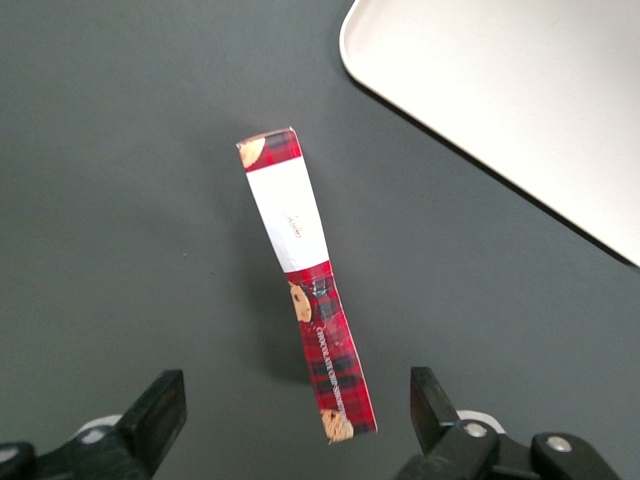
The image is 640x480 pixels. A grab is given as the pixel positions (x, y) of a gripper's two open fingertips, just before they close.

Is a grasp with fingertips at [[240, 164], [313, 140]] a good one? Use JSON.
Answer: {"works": false, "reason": "off_balance"}

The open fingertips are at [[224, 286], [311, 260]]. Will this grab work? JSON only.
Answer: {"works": false, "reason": "finger_hits_object"}

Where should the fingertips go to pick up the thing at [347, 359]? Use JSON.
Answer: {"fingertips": [[280, 295], [348, 276]]}

